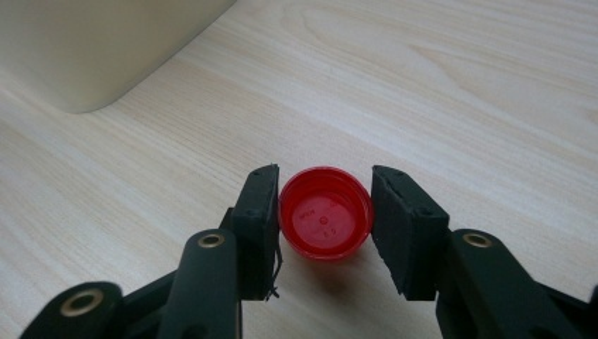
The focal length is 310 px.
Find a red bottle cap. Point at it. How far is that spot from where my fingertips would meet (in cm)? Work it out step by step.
Where the fingertips would meet: at (322, 187), depth: about 11.2 cm
Red bottle cap: at (325, 208), depth: about 9.5 cm
Ahead = object depth - fingertip depth = 9.5 - 11.2 = -1.7 cm
Right of the fingertips: about -0.1 cm
Down from the fingertips: about 0.6 cm
Distance = sqrt(ahead^2 + right^2 + down^2) = sqrt((-1.7)^2 + (-0.1)^2 + 0.6^2) = 1.8 cm
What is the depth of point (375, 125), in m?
0.146
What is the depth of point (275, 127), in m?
0.149
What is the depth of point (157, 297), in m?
0.062
